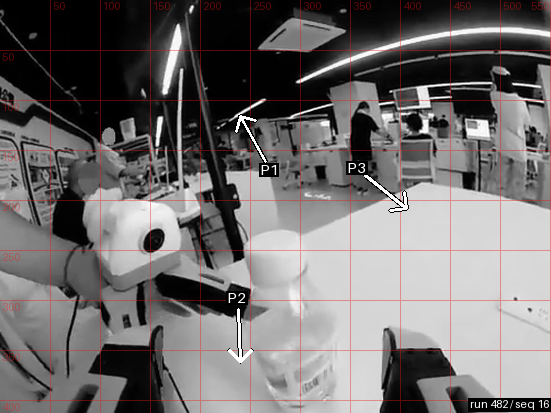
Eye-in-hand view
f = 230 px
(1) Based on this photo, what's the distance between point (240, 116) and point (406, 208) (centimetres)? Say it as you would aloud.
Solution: Five hundred thirty-five centimetres.
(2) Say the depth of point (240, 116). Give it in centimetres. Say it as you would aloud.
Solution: Five hundred thirty-two centimetres.
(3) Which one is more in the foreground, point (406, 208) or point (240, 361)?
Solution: Point (240, 361).
